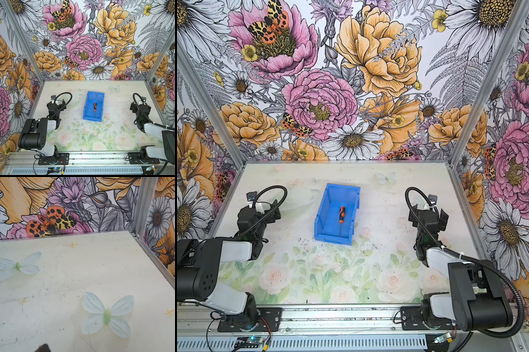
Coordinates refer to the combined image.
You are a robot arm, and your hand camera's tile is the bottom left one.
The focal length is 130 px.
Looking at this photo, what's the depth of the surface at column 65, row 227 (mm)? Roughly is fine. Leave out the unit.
468
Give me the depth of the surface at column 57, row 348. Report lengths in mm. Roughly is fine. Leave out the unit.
199
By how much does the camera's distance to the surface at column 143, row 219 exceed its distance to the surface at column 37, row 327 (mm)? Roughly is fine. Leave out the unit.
223
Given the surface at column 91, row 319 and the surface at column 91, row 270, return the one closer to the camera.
surface at column 91, row 319
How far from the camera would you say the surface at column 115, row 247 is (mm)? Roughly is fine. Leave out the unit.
381
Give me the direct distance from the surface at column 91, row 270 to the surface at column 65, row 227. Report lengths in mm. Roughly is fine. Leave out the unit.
212
